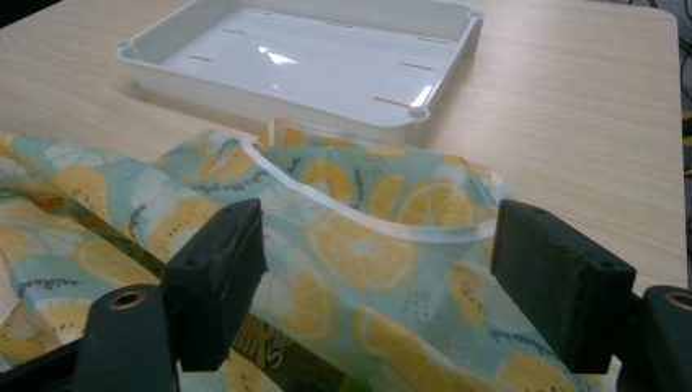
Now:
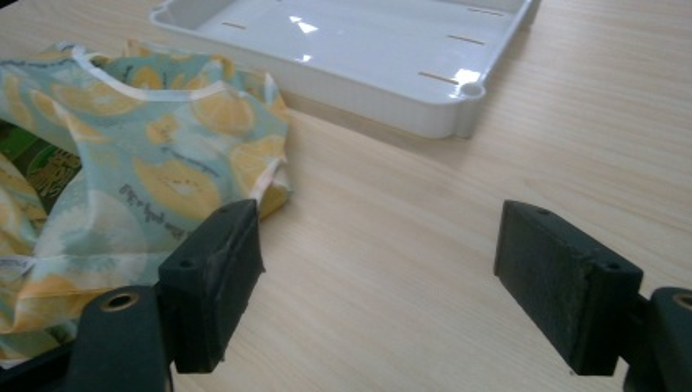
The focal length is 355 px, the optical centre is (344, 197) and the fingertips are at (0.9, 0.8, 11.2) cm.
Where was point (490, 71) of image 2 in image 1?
[435, 95]
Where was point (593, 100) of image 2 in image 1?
[529, 118]
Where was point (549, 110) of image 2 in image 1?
[490, 128]
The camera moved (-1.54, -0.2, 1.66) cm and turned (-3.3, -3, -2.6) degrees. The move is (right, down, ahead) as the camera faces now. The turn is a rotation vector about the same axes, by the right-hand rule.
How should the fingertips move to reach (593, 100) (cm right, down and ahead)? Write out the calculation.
Same point in image 1: (529, 118)
Lens distortion: small
Corrected for the turn = (529, 118) rotated by (3.3, 3, 2.6) degrees = (560, 103)
Disparity in x = 560 - 593 = -33 px
Pixels from centre = 560 - 344 = 216 px
Depth = (focal length * move right - pixels from centre * move ahead) / disparity = (355 * (-1.54) - 216 * 1.66) / (-33) = (-546.7 - 358.56) / (-33) = -905.26 / (-33) = 27.4 cm
Right of the camera ~ 19.4 cm
Down from the camera ~ -7.6 cm
Offset = (right, down, depth) - fingertips = (19.4, -7.6, 27.4) - (0.9, 0.8, 11.2) = (18.5, -8.4, 16.2) cm
Between the fingers? no
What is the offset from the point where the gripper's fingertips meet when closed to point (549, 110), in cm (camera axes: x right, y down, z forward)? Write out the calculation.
Same point in image 1: (490, 128)
Lens distortion: small
Corrected for the turn = (490, 128) rotated by (3.3, 3, 2.6) degrees = (518, 112)
Disparity in x = 518 - 549 = -31 px
Pixels from centre = 518 - 344 = 174 px
Depth = (focal length * move right - pixels from centre * move ahead) / disparity = (355 * (-1.54) - 174 * 1.66) / (-31) = (-546.7 - 288.84) / (-31) = -835.54 / (-31) = 27.0 cm
Right of the camera = (x - centre x) * depth / focal length = (549 - 344) * 27.0 / 355 = 15.6 cm
Down from the camera = (y - centre y) * depth / focal length = (110 - 197) * 27.0 / 355 = -6.6 cm
Offset = (right, down, depth) - fingertips = (15.6, -6.6, 27.0) - (0.9, 0.8, 11.2) = (14.7, -7.4, 15.8) cm
Between the fingers? no
